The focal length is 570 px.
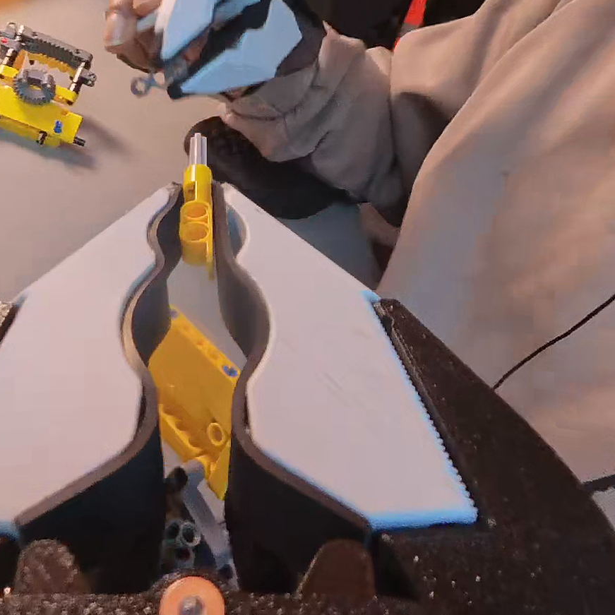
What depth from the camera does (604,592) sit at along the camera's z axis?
0.067 metres

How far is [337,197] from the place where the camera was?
50.9cm

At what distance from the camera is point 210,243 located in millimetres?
125

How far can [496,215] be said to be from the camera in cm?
32.0

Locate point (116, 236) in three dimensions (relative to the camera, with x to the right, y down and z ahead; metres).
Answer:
(-0.039, -0.015, 0.107)

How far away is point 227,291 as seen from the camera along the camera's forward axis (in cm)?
11.2

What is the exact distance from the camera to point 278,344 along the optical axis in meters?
0.089

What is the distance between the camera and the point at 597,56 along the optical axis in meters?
0.306

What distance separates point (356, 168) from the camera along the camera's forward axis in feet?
1.529

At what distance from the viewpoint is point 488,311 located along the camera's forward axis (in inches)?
11.99
